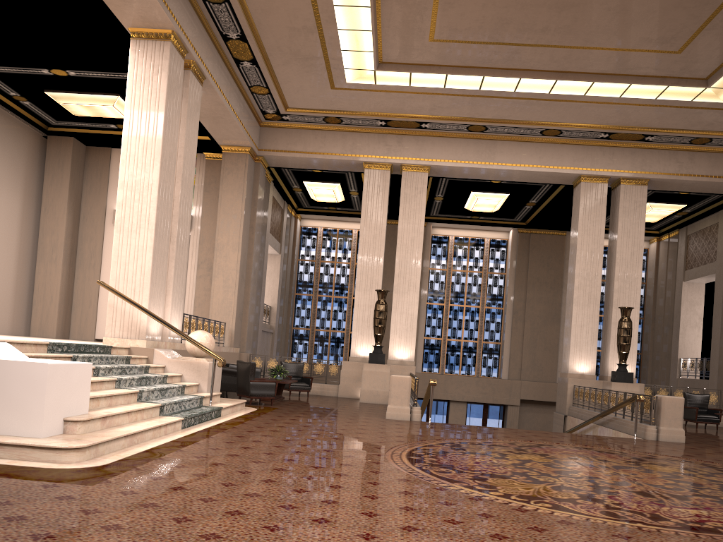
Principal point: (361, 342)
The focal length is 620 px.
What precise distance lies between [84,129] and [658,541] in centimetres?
1678

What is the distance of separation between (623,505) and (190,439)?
4545mm

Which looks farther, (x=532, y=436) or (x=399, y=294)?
(x=399, y=294)

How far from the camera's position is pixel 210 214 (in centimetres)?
1700

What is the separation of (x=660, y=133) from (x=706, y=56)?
3.50m

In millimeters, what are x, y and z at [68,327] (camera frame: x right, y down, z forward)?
(-8009, -398, 16983)

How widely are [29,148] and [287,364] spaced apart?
8783 mm

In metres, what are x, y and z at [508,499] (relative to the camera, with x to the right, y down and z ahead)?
(1.21, 1.30, 5.15)

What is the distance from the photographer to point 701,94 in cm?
1343

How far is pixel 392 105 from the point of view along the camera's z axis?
15.3 m

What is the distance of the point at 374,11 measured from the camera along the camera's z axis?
1129cm

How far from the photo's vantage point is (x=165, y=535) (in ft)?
11.4

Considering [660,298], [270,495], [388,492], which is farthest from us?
[660,298]

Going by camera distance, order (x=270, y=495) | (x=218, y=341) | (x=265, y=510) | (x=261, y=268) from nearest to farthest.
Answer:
(x=265, y=510) < (x=270, y=495) < (x=218, y=341) < (x=261, y=268)

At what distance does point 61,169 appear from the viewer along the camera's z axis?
1652 centimetres

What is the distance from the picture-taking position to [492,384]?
22.8 m

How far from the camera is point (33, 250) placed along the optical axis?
54.6ft

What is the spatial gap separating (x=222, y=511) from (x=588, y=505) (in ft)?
9.85

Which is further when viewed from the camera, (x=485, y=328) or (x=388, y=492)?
(x=485, y=328)

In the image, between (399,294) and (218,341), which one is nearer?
(218,341)

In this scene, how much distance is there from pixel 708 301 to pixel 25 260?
23.1 m

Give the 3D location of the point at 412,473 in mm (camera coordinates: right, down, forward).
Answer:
(497, 1270, 6036)

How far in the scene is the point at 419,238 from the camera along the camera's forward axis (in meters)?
16.7
